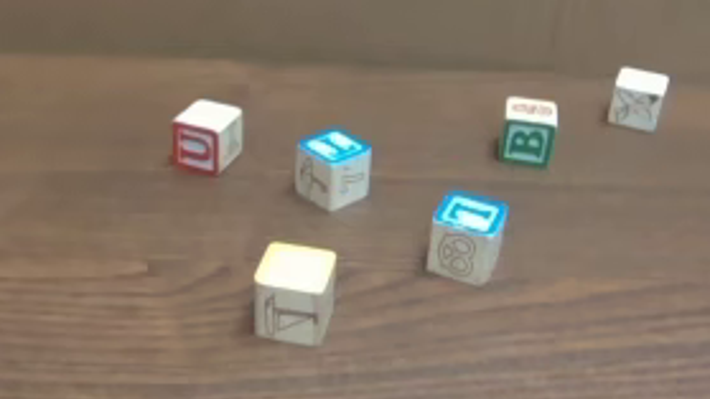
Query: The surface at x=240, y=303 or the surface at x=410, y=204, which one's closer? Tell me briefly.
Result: The surface at x=240, y=303, I think.
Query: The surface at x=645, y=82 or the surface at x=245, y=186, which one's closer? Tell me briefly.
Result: The surface at x=245, y=186, I think.
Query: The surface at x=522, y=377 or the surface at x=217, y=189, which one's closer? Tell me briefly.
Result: The surface at x=522, y=377, I think.
